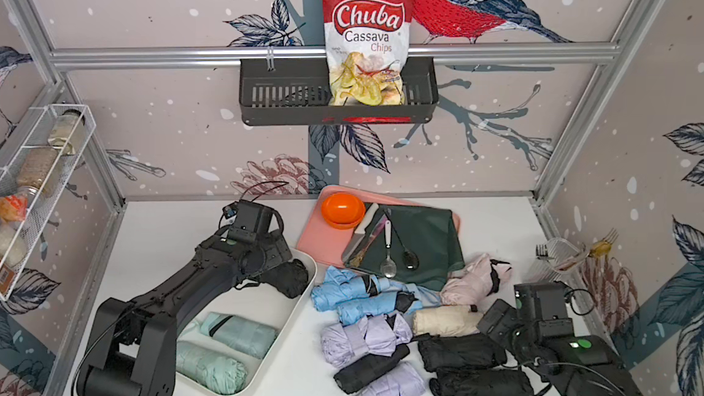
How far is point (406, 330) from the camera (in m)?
0.90
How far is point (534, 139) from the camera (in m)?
1.18
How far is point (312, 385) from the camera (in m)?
0.90
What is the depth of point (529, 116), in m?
1.11
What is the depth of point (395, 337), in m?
0.90
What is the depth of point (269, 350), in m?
0.86
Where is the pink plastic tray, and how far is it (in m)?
(328, 190), 1.238 m
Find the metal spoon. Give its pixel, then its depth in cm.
(388, 267), 107.8 cm
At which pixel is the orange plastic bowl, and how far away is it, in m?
(340, 211), 1.145 m
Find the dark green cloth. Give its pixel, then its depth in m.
(421, 245), 1.105 m
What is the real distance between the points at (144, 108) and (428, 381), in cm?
89.4
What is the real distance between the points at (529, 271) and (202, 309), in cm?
77.9
